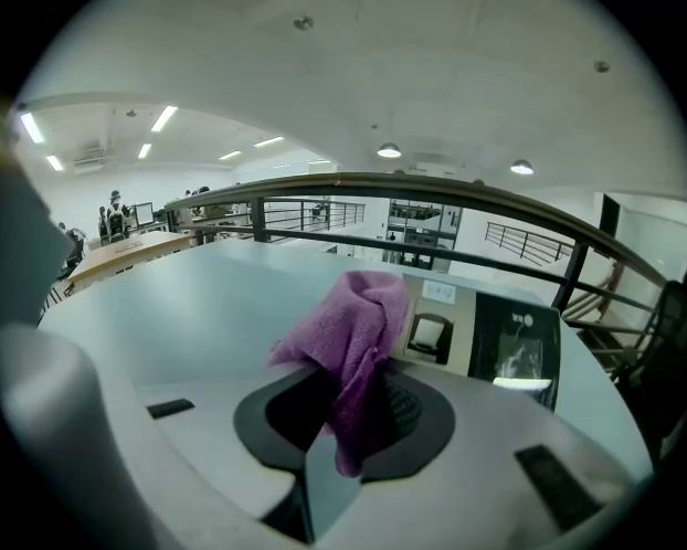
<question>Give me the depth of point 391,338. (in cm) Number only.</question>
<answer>9.3</answer>
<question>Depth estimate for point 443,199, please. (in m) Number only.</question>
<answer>0.435</answer>
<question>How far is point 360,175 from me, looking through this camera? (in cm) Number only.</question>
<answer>49.5</answer>
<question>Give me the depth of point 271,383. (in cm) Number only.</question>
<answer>6.6</answer>
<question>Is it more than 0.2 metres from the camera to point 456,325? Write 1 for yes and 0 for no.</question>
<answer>0</answer>
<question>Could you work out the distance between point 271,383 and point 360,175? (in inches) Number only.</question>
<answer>22.7</answer>
